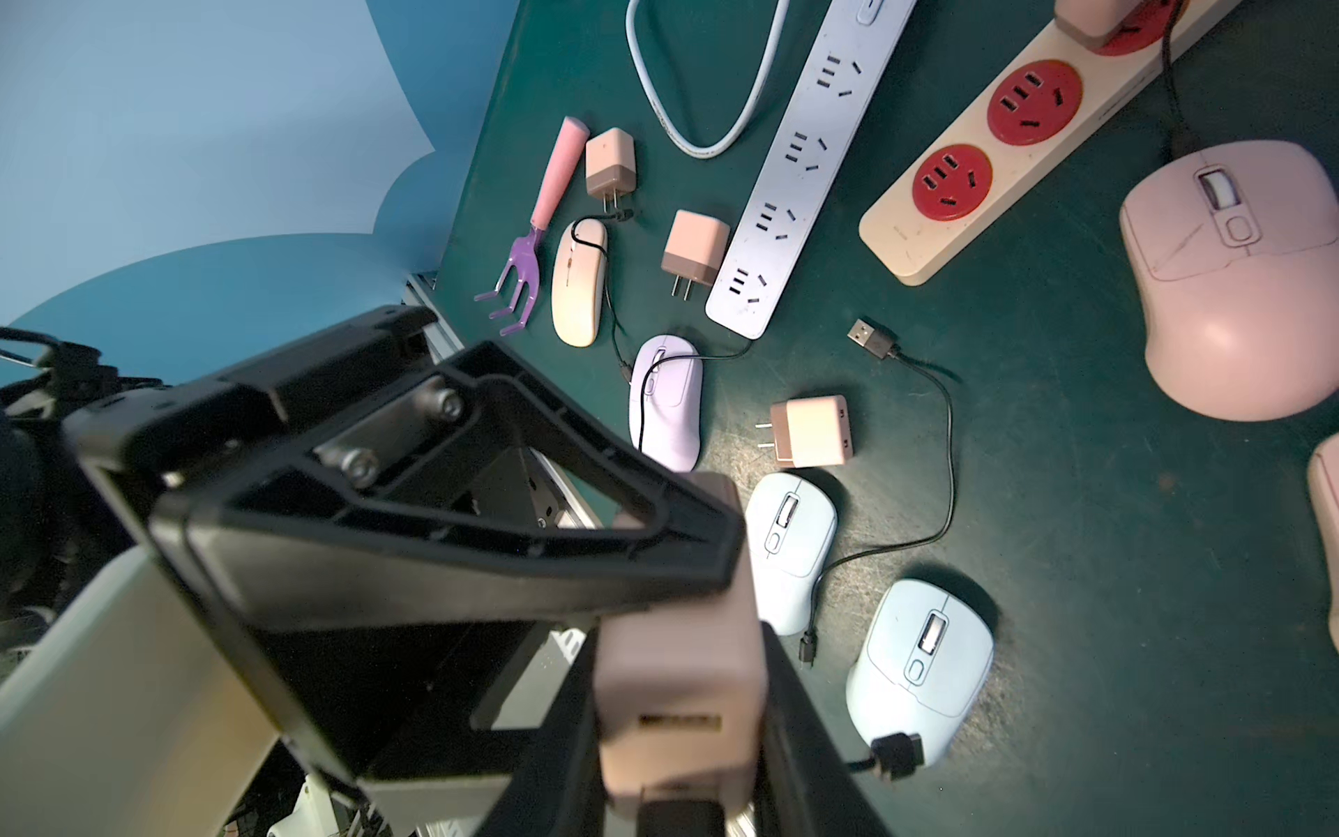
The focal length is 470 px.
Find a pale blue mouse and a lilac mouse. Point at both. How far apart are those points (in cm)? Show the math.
Pale blue mouse: pixel (922, 674), depth: about 25.6 cm
Lilac mouse: pixel (664, 402), depth: about 36.0 cm
Difference across the image: about 19.7 cm
Depth difference = 36.0 - 25.6 = 10.4 cm
Total distance = sqrt(difference across the image^2 + depth difference^2) = sqrt(19.7^2 + 10.4^2) = 22.3 cm
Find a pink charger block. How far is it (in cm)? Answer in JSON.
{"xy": [681, 653], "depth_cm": 7.1}
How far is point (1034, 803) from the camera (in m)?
0.254
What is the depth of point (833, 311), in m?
0.315
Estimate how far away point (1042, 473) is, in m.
0.250
